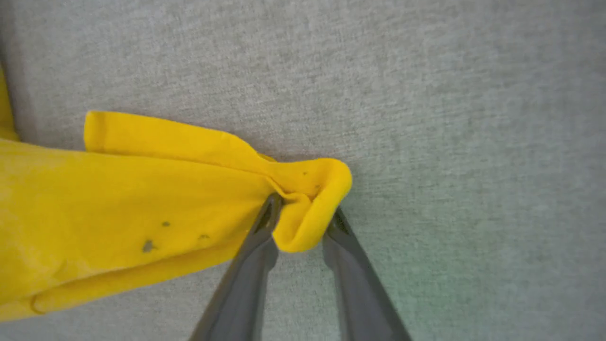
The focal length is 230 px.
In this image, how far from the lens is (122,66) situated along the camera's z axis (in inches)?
3.85

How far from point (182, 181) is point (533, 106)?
12.6cm

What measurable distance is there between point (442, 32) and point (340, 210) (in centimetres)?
6.7

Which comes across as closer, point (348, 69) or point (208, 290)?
point (348, 69)

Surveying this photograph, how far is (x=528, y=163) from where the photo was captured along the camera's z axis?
7.5 cm

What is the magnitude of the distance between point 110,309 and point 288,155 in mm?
135

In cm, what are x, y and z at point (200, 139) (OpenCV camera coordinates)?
(-4.1, -1.9, 9.2)

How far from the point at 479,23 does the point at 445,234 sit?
71mm

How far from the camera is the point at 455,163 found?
7.9 cm

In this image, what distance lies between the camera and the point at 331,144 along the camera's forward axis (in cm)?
8.6

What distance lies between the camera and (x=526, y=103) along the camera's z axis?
0.072m

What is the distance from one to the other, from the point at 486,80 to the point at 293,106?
0.065 meters

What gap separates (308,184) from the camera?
8.9 centimetres

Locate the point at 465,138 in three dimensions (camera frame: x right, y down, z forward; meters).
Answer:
(0.055, -0.017, 0.077)

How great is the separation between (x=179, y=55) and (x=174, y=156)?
40 mm

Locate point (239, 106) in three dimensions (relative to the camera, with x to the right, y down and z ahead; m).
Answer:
(-0.025, -0.032, 0.090)

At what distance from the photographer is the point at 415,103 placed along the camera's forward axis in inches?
3.09

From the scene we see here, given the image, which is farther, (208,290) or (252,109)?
(208,290)

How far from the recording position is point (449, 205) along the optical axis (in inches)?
3.23

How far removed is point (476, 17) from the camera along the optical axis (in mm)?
71
